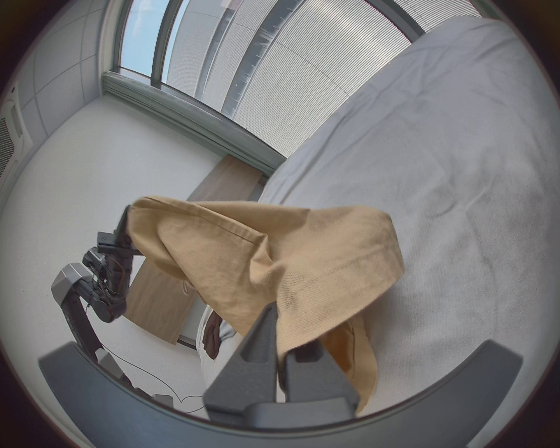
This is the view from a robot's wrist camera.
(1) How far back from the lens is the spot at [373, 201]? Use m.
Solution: 0.207 metres
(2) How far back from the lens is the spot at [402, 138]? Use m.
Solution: 0.199 metres
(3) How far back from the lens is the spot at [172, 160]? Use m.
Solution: 1.079 metres
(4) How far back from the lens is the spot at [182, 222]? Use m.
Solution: 0.188 metres
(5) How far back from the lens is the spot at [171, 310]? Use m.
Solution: 0.690 metres
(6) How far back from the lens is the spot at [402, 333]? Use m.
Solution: 0.093 metres
